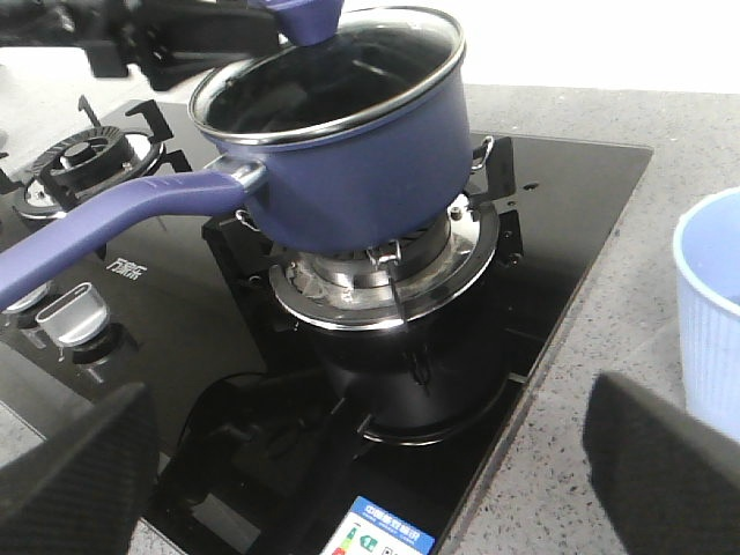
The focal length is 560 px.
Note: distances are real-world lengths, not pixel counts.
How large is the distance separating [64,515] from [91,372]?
1.211 ft

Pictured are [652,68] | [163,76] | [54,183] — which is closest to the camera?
[163,76]

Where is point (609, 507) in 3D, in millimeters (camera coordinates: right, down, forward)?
(44, 45, 107)

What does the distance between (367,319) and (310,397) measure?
63mm

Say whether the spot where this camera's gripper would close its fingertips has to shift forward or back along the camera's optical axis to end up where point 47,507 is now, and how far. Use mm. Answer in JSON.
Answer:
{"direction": "back", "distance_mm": 39}

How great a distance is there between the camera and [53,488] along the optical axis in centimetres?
7.9

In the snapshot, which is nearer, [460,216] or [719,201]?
[719,201]

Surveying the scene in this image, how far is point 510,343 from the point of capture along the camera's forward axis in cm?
33.9

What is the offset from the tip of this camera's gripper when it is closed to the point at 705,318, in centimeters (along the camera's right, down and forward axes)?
(12.3, -1.2, 9.6)

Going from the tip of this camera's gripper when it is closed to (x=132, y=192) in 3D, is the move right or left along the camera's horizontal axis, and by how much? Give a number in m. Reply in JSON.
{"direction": "left", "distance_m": 0.113}

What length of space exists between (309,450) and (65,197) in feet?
1.552

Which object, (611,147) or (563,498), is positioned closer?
(563,498)

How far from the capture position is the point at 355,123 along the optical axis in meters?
0.288

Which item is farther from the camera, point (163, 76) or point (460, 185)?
point (460, 185)

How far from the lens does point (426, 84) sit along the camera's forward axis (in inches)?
11.75

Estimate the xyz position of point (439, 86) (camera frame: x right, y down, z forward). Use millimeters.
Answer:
(36, -97, 309)

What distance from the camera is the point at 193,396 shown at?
14.58 inches

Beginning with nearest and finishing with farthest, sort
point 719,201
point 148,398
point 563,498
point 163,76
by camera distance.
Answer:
point 148,398 < point 719,201 < point 563,498 < point 163,76

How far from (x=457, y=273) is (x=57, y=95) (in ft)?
2.929

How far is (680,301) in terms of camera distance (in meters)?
0.231

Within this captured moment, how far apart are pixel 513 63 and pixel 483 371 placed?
371 millimetres

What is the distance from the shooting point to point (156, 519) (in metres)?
0.308

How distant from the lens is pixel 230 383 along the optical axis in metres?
0.371

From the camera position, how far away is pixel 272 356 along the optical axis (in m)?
0.380

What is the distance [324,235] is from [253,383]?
0.111 metres

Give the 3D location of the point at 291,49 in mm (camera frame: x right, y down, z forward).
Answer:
(-50, -131, 346)

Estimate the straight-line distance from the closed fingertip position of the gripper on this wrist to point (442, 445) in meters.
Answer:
0.196
